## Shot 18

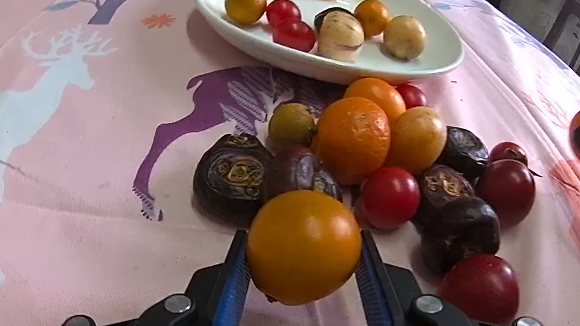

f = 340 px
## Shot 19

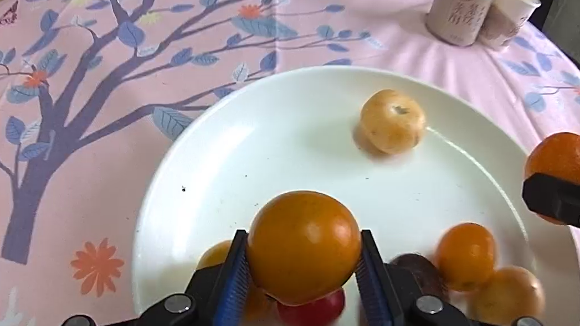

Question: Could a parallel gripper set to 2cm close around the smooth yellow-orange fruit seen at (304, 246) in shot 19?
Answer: no

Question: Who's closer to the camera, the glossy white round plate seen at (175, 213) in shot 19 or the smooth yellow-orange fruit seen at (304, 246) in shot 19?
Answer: the smooth yellow-orange fruit

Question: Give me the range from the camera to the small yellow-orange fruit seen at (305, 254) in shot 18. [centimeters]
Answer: around 9.6cm

